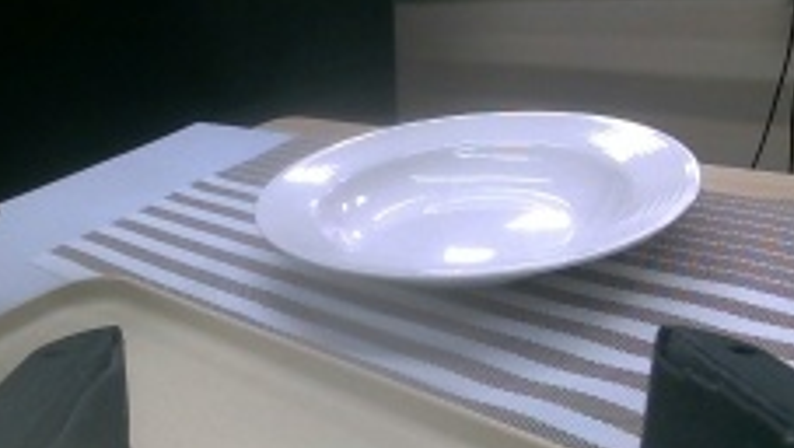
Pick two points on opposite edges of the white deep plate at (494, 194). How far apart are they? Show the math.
Physical size ≈ 20.4 cm
Edges: (260, 197), (694, 197)
Size in pixels = 694 - 260 = 434 px
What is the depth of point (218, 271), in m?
0.404
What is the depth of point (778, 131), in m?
1.345
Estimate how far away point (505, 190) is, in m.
0.420
